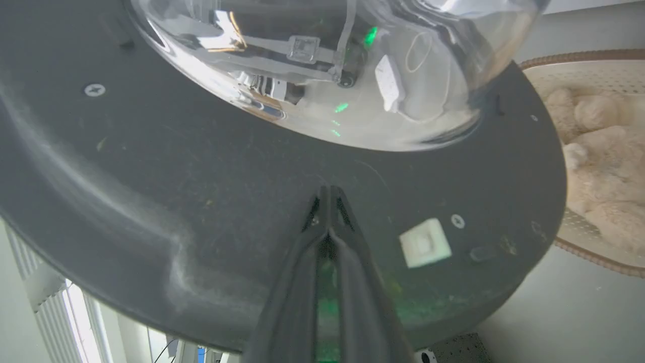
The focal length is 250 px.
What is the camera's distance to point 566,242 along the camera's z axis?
31.2 centimetres

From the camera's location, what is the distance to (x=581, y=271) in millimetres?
394

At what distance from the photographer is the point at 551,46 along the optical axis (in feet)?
1.453

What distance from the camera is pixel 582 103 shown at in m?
0.343

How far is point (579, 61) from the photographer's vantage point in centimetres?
29.9

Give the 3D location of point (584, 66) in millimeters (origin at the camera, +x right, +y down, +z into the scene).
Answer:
(347, -147, 307)

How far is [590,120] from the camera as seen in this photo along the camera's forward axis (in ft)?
1.079

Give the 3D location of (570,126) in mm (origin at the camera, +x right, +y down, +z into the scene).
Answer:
(362, -75, 345)

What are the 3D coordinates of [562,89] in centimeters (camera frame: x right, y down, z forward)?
(38.2, -14.1, 37.6)

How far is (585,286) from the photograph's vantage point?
38.8cm

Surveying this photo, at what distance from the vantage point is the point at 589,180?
31.0cm

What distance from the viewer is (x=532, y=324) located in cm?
45.9
